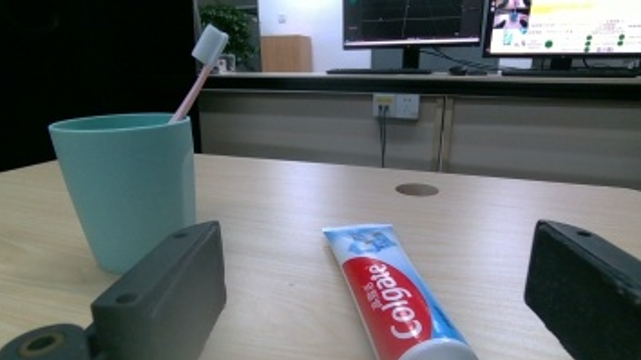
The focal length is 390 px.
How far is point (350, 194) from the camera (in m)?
0.436
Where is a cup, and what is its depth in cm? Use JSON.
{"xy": [125, 152], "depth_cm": 23.5}
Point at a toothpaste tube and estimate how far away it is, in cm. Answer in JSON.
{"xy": [426, 357], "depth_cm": 14.8}
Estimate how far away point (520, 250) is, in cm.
30.7
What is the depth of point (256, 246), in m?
0.313
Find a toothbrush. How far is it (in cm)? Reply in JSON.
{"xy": [212, 40], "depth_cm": 28.3}
